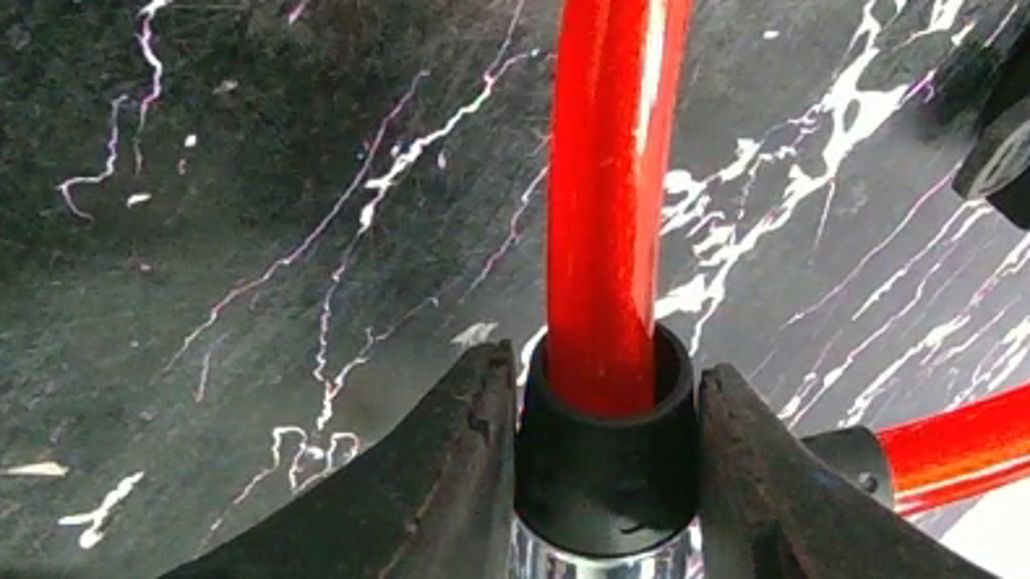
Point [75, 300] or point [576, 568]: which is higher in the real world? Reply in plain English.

It's point [576, 568].

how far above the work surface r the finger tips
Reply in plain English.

The tips are 3.5 cm up.

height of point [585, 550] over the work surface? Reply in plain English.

It's 5.2 cm up.

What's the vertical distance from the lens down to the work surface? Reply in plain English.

It's 9.5 cm up.

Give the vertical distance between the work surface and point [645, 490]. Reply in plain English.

It's 5.3 cm up.

